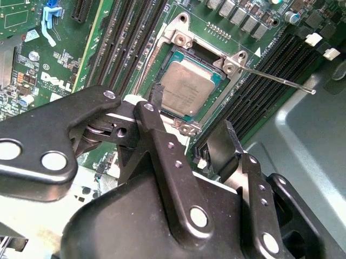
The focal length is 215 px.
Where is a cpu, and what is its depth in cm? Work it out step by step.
Position in the image: (186, 89)
Opposite edges: (173, 113), (200, 61)
Apparent size = √((200 − 173)² + (113 − 61)²) = 59 px
Physical size ≈ 5.1 cm
Distance = focal length × physical size / apparent size = 215 × 5.1 / 59 = 18.6 cm
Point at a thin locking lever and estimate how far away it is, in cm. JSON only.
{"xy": [281, 81], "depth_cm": 13.2}
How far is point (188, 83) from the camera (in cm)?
17.9
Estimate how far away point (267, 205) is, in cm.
8.6
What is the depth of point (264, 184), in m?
0.10
